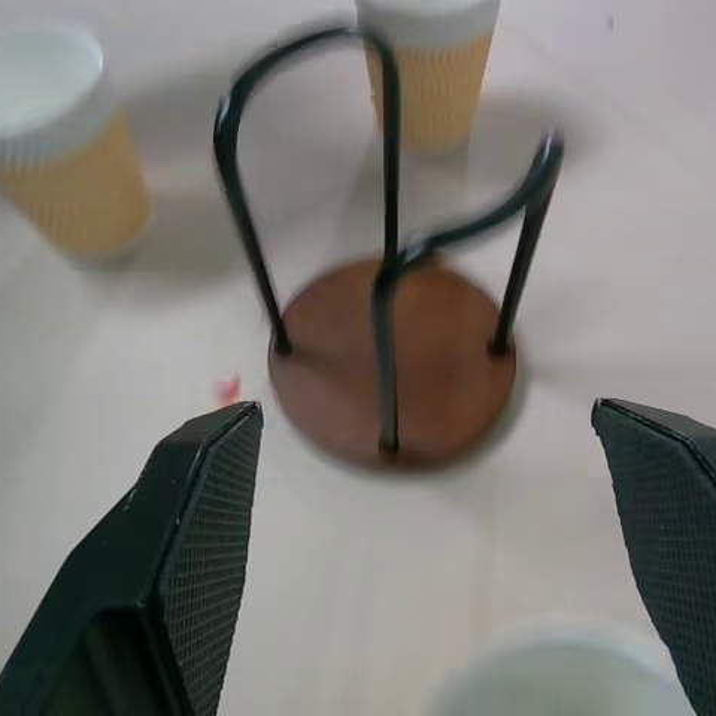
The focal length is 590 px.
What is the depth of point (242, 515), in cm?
8.9
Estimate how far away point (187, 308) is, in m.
0.276
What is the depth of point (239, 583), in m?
0.087
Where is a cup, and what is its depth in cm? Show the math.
Position in the image: (20, 96)
Endpoints: (0, 188), (103, 73)
Apparent size = √((103 − 0)² + (188 − 73)²) = 154 px
Real size ≈ 6.3 cm
Distance = focal length × real size / apparent size = 590 × 6.3 / 154 = 24.1 cm
